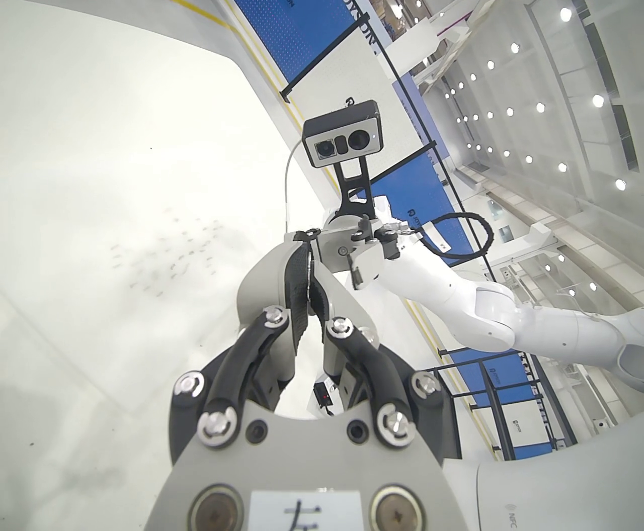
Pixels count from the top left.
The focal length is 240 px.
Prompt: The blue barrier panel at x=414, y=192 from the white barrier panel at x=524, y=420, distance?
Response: 3774 mm

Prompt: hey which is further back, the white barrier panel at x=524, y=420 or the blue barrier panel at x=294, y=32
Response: the white barrier panel

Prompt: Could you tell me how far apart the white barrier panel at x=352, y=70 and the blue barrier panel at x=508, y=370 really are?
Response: 4112 mm

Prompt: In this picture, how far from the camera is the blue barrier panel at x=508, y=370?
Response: 3041 mm

